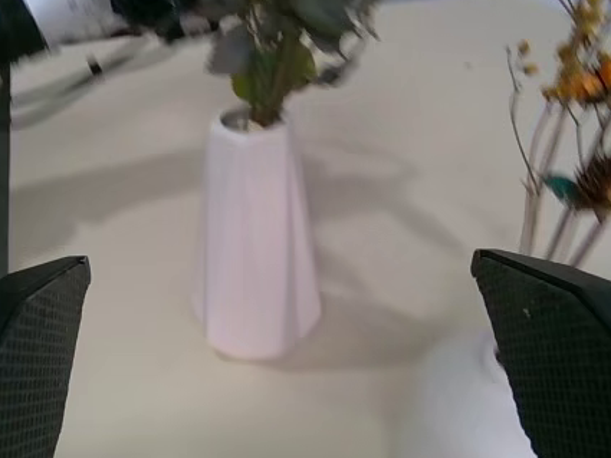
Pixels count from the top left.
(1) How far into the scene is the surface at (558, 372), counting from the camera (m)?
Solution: Its depth is about 0.082 metres.
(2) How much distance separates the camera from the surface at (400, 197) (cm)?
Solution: That's 50.4 centimetres.
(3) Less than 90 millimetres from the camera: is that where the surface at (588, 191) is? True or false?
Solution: false
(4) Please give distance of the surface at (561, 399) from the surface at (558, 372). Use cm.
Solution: It's about 0.4 centimetres.
